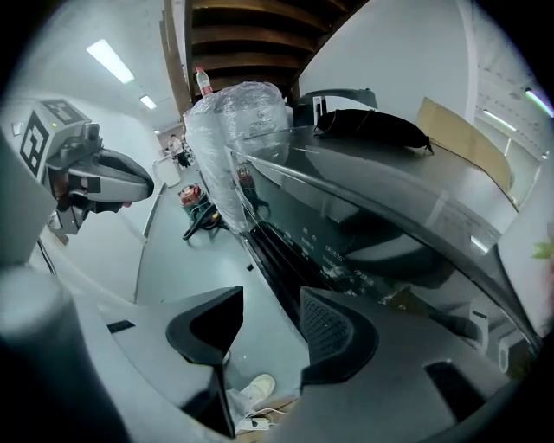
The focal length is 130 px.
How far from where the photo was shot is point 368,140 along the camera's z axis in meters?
0.174

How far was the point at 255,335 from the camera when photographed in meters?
0.639

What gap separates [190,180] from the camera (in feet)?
8.267

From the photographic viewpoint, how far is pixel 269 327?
2.181ft

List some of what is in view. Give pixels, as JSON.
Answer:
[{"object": "panel", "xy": [345, 260]}]

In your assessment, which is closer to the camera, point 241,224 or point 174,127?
point 241,224

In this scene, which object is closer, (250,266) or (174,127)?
(250,266)

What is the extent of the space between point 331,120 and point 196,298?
0.325 metres

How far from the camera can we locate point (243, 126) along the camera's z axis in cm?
51.7

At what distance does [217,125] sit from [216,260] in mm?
998

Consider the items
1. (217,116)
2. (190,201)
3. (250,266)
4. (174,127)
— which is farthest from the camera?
(174,127)

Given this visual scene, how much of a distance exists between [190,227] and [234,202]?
0.940 meters

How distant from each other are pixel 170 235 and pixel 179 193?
0.556 m

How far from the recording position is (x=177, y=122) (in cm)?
305.2

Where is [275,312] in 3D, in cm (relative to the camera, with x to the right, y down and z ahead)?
(-0.6, 56.6, 72.3)

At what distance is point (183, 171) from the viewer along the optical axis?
3.172m

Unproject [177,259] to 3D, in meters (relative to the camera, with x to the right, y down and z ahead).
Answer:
(-1.000, 0.370, 1.110)

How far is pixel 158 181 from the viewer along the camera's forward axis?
7.843ft
